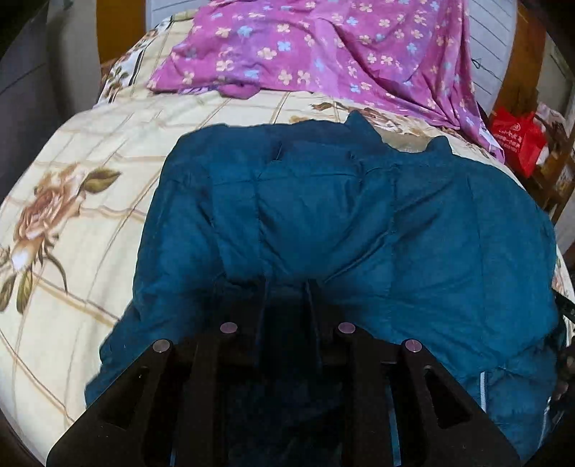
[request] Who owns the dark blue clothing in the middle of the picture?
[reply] The photo doesn't show who owns it, so I can't tell.
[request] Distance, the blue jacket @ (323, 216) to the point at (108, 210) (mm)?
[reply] 210mm
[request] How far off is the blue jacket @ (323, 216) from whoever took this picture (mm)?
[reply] 131mm
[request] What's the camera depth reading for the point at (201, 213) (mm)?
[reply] 120mm
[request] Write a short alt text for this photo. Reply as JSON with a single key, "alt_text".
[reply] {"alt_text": "A dark blue garment spread out on cream floral fabric, with pink flowered cloth behind it"}
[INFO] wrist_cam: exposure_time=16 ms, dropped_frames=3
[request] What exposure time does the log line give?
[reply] The log line gives an exposure time of 16 ms.
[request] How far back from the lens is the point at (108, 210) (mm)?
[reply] 174mm
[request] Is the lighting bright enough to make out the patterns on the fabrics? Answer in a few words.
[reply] Yes, the patterns are visible
